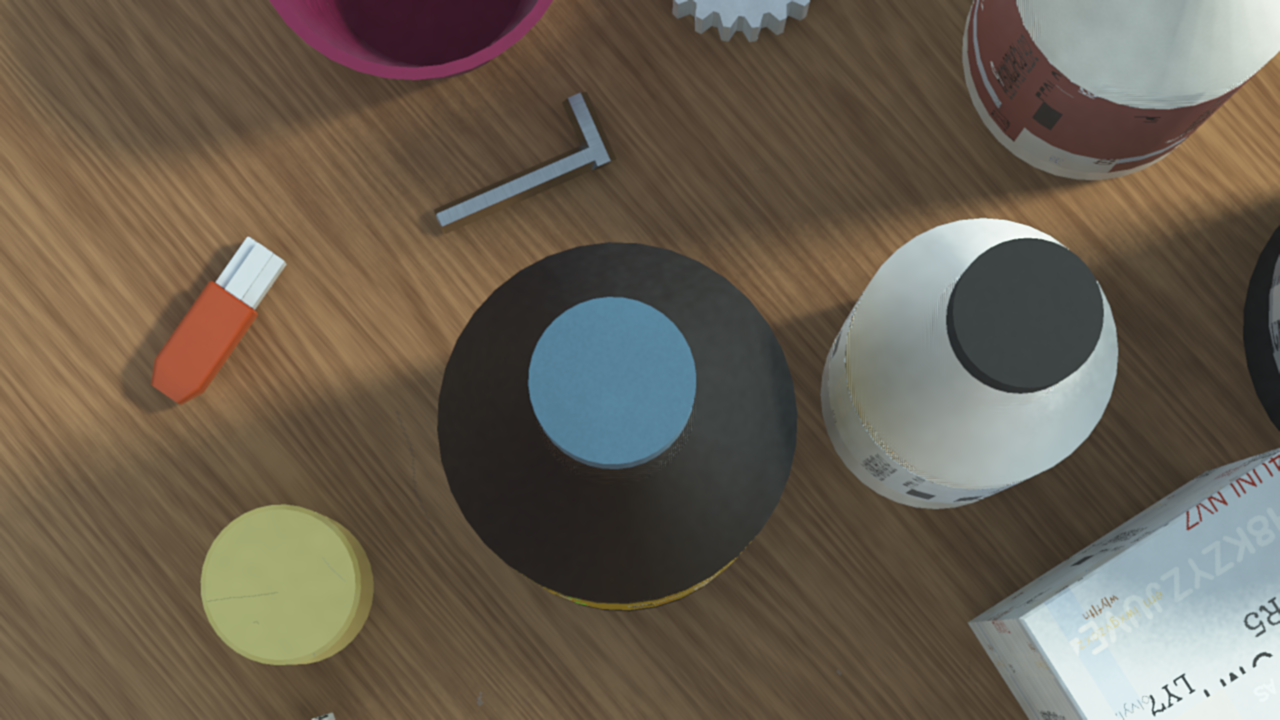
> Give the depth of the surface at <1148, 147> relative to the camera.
35.1 inches
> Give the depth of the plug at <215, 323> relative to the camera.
36.7 inches
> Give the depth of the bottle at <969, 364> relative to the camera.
28.3 inches
